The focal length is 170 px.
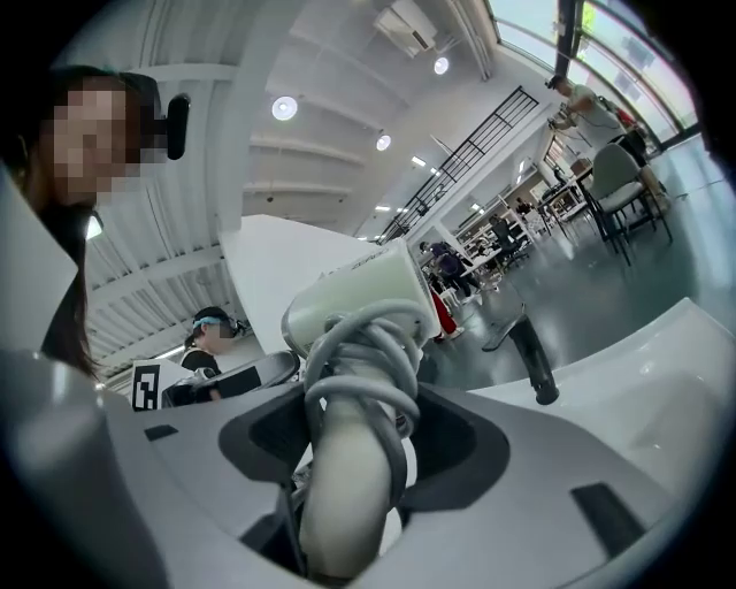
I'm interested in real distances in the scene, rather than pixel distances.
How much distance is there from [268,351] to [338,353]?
1.460 m

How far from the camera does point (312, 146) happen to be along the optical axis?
4.225 meters

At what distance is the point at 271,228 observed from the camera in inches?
108.71

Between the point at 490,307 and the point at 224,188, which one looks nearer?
the point at 224,188

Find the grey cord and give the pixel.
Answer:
(368,345)

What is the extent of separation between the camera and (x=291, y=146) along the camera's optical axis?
3.853m

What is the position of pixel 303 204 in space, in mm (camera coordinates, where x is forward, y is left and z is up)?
(5914, 2283, 3427)

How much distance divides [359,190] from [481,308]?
261.47 inches

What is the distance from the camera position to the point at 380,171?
591.7 centimetres

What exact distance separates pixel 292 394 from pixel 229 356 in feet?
15.200

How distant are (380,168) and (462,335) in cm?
666.4

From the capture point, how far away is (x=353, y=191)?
266.90 inches

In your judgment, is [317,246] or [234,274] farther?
[317,246]

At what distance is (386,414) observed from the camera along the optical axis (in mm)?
80

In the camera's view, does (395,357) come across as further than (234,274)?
No

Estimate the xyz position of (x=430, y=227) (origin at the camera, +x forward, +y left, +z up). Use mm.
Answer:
(5274, -2195, 2229)

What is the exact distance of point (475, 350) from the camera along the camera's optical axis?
4.703ft

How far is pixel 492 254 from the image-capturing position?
4.499ft
